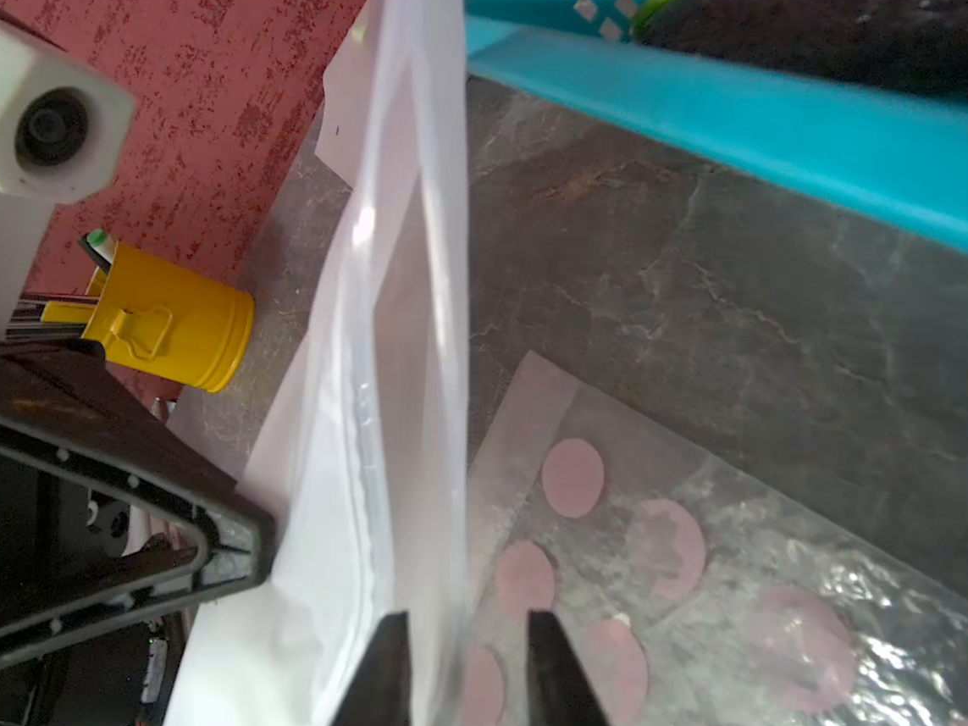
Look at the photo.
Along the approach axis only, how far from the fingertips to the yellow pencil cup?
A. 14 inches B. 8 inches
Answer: A
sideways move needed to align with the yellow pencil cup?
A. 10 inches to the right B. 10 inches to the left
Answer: B
